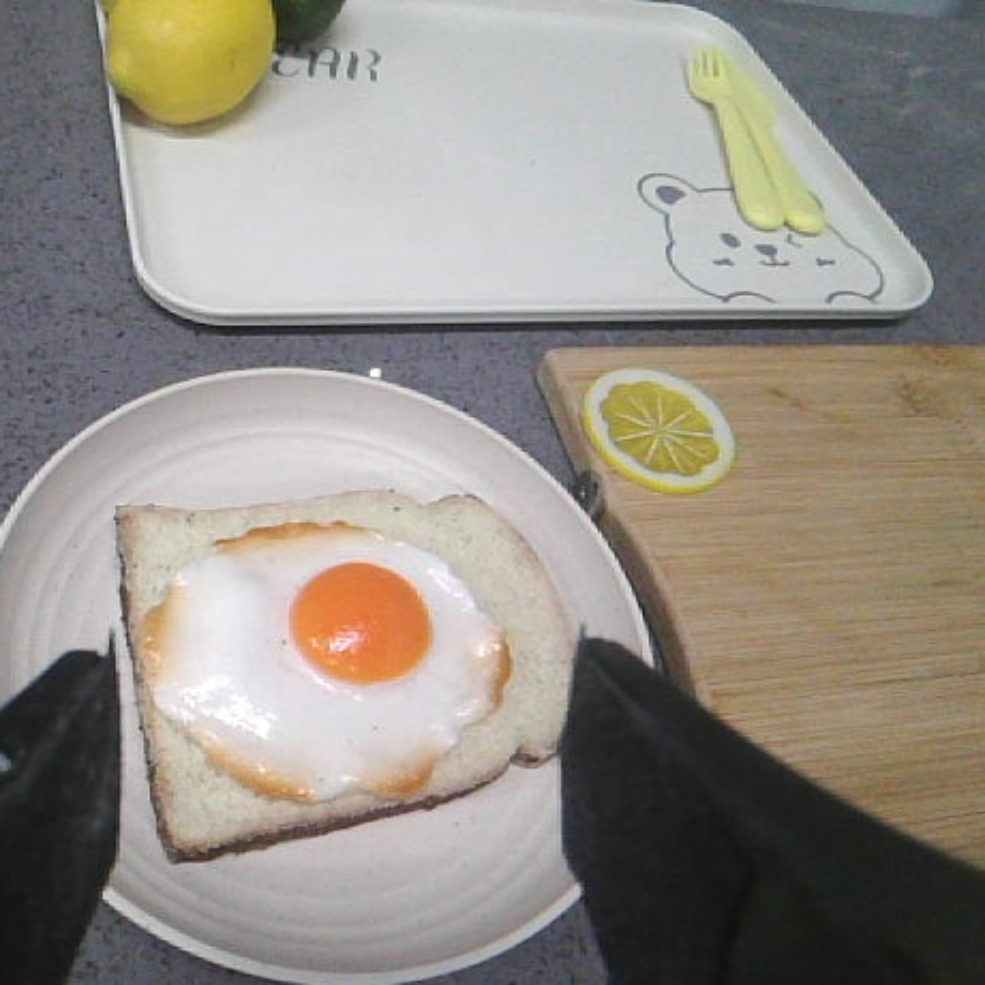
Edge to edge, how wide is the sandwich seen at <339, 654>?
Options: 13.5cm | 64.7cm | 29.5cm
13.5cm
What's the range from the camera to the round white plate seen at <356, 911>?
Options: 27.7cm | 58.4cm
27.7cm
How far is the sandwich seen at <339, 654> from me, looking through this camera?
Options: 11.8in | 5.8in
11.8in
